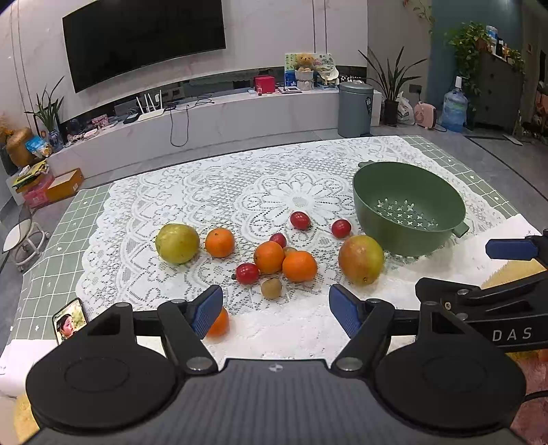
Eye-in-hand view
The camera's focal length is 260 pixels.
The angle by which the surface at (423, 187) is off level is 74 degrees.
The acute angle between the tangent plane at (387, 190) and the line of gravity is 11 degrees.
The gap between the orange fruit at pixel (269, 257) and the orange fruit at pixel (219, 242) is 5 cm.
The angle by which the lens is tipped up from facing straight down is 50 degrees.
